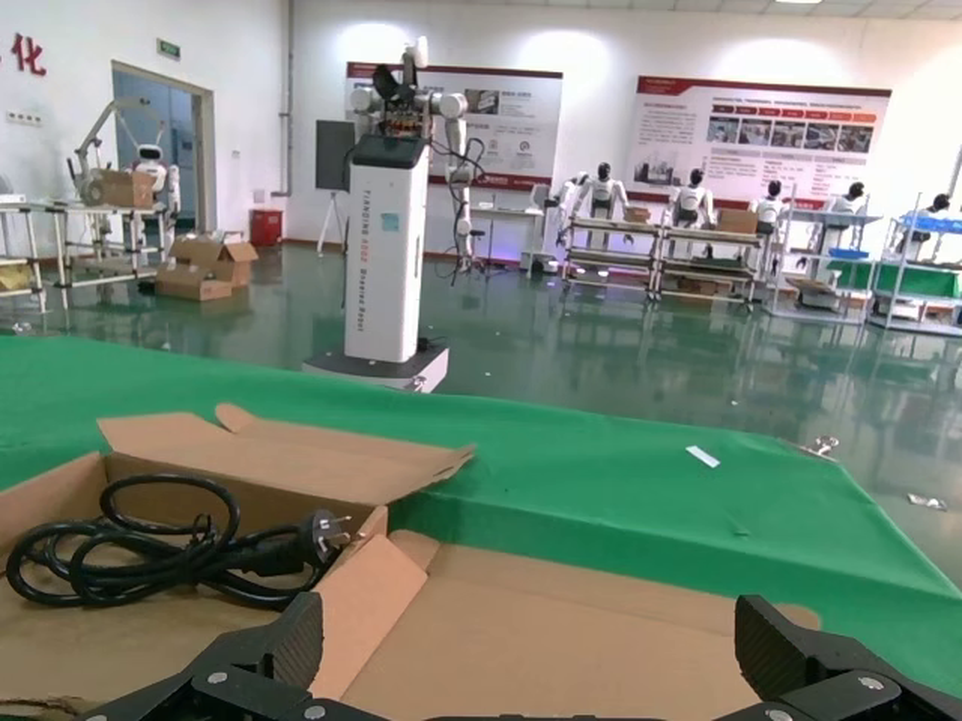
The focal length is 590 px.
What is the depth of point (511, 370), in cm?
356.7
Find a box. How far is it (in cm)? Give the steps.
Location: (732, 221)
Endpoints: (719, 219), (757, 223)
Apparent span = √((757 - 719)² + (223 - 219)²) = 38 px
Physical span ≈ 34.5 cm
Distance from the camera = focal length · physical span / apparent span = 590 · 34.5 / 38 = 535.7 cm
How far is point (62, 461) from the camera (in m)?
0.562
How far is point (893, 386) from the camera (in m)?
3.786
